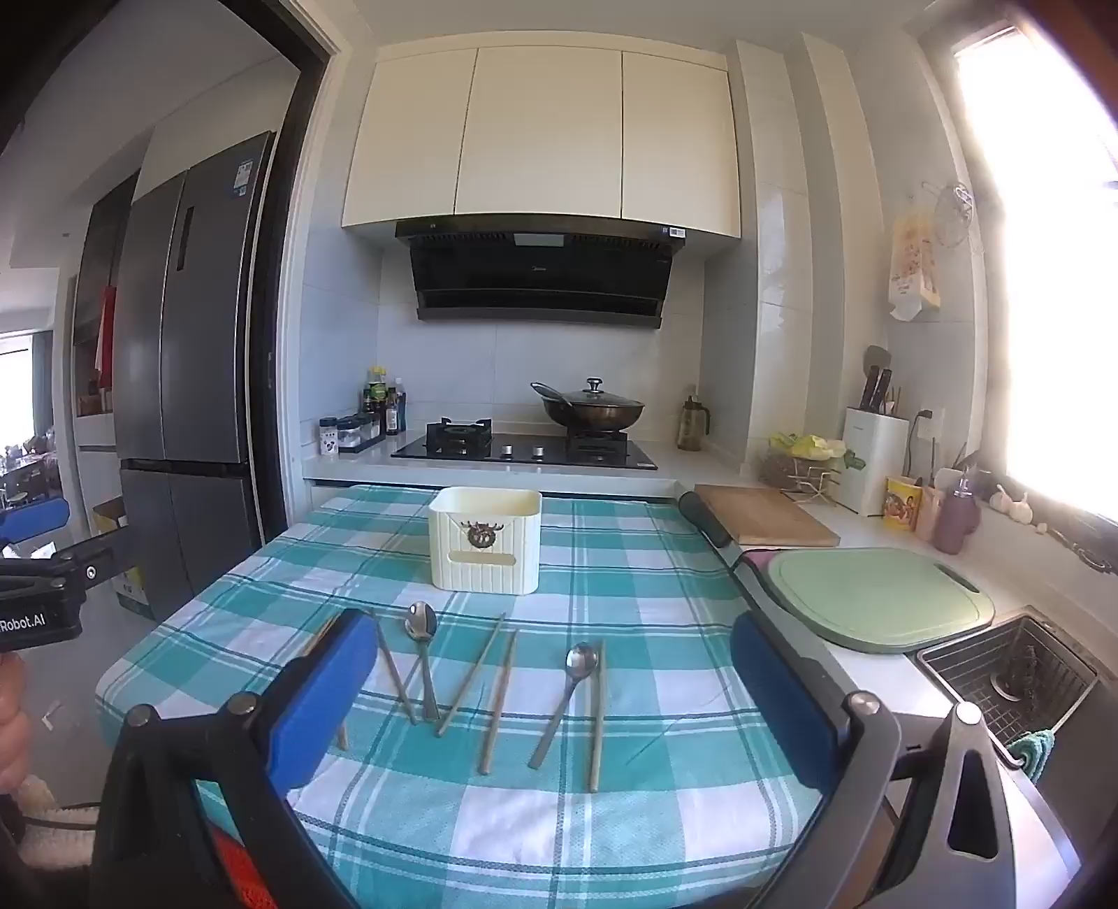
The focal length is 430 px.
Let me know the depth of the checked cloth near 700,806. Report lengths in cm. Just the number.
26.9

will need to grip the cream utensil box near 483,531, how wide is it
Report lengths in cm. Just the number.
15.7

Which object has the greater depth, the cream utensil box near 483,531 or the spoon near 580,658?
cream utensil box

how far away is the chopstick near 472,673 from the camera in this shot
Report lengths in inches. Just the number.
17.4

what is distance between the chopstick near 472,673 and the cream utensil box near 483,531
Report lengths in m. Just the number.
0.207

